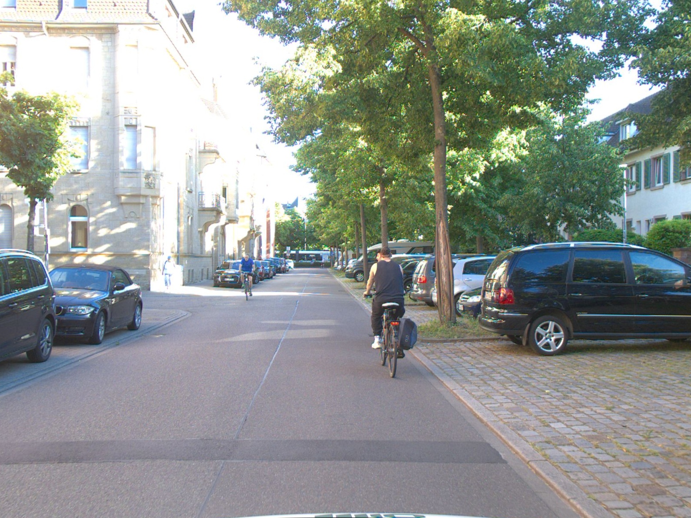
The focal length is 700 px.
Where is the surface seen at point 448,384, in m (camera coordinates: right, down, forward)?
(1.33, 1.54, 9.00)

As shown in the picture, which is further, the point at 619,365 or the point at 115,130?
the point at 115,130

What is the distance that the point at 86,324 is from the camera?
12.7 m

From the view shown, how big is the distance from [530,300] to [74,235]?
26999mm

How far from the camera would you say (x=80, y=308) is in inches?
502

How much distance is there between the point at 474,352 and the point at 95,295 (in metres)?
7.09

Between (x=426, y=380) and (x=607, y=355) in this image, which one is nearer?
(x=426, y=380)

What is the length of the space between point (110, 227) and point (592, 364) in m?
26.9

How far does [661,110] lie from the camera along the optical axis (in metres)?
12.7

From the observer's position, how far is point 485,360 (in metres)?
10.9

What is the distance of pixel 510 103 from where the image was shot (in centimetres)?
1379

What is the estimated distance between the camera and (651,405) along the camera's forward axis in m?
7.32

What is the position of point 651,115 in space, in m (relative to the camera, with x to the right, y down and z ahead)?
(5.55, -2.47, 12.73)

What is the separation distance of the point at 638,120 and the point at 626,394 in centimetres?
704

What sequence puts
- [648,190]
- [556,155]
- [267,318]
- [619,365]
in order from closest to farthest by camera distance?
[619,365], [267,318], [556,155], [648,190]

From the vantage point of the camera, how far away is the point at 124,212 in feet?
107

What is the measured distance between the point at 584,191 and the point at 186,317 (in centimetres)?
1315

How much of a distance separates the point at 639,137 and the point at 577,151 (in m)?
11.8

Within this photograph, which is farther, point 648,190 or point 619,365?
point 648,190

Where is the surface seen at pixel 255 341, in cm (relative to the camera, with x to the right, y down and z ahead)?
(-172, 151, 1338)

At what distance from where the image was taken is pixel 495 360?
1079cm

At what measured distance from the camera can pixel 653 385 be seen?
843 centimetres

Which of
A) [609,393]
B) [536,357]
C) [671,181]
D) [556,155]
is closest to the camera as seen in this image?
[609,393]
